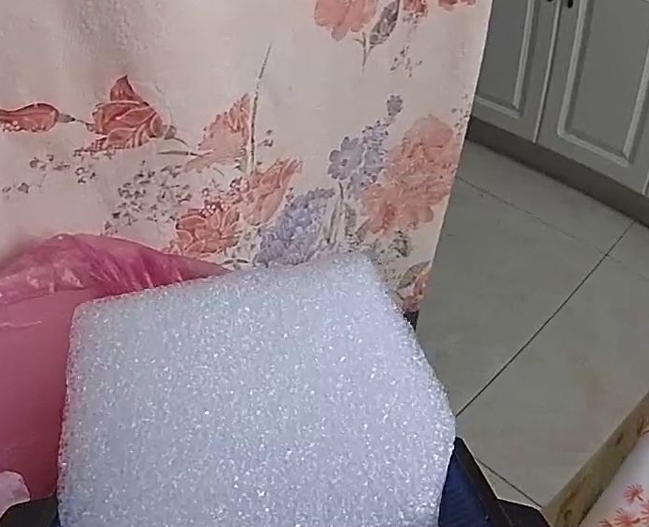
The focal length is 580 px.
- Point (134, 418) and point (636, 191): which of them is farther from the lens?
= point (636, 191)
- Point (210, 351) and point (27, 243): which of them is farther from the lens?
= point (27, 243)
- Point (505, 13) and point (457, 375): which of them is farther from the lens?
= point (505, 13)
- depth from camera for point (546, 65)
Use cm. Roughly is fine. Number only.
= 156
